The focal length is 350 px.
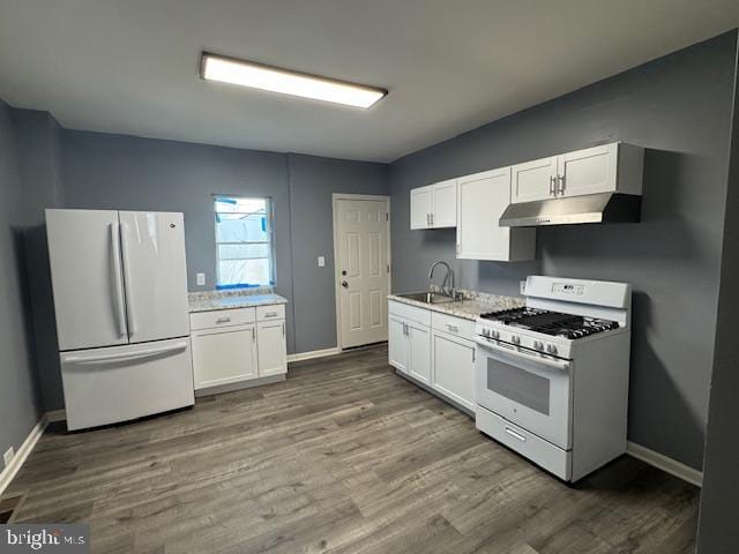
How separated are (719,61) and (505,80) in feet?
3.80

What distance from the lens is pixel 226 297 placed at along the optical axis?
13.6ft

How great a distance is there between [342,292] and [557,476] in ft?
10.8

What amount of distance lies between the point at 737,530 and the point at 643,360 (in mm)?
2206

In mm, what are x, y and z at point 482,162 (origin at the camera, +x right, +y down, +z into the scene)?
(1147, -1171, 3566)

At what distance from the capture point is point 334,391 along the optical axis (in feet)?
11.9

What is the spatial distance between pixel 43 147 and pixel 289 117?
6.80ft

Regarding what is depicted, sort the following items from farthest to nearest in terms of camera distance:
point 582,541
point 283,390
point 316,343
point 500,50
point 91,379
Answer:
point 316,343, point 283,390, point 91,379, point 500,50, point 582,541

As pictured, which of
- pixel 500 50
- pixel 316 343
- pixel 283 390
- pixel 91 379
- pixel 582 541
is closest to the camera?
pixel 582 541

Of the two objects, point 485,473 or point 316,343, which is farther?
point 316,343

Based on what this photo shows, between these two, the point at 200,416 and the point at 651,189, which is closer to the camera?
the point at 651,189

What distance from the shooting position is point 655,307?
231 centimetres

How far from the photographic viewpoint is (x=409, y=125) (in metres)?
3.47

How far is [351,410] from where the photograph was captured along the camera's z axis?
323 centimetres

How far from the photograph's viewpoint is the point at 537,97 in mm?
2822

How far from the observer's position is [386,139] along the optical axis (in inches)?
154

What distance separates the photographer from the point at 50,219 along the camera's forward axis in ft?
9.00

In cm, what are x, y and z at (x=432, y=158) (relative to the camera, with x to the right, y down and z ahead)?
(77, -144, 426)

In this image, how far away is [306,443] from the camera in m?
2.72

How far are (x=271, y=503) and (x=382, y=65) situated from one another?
2.83 meters

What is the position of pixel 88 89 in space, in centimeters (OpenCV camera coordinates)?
(-205, -137, 255)

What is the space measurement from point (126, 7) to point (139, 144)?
231cm

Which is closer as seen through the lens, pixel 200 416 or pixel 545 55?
pixel 545 55
